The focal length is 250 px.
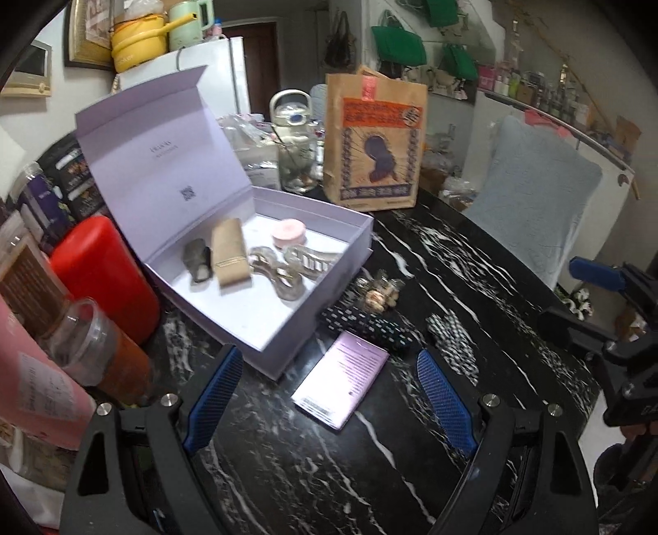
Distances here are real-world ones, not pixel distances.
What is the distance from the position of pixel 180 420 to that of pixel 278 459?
164 millimetres

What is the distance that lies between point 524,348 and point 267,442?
308 millimetres

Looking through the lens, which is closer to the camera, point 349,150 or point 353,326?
point 353,326

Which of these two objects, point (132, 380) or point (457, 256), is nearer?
point (132, 380)

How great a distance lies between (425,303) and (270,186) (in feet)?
1.121

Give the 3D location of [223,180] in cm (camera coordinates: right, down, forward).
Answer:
(-16.6, -15.5, 35.6)

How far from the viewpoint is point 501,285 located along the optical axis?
1.008 feet

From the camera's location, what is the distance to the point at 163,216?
0.944 ft

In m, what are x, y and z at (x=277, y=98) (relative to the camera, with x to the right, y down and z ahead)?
(-0.110, -0.397, 0.445)

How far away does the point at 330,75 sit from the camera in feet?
0.934

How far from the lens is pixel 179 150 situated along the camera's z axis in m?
0.295

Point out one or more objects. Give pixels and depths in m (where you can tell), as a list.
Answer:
- flowery clip (378, 290): 0.269 m
- black dotted clip (368, 329): 0.247 m
- pink pack (37, 387)
- pink jar (288, 233): 0.353 m
- black marble table (329, 473): 0.169 m
- checked clip (452, 342): 0.226 m

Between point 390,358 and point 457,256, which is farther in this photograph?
point 457,256

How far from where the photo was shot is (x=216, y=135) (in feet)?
1.112

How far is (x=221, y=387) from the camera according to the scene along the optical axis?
3.31 inches

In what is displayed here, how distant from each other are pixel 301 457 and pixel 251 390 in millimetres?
82

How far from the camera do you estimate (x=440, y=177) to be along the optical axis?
1.645 metres

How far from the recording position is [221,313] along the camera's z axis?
11.22 inches
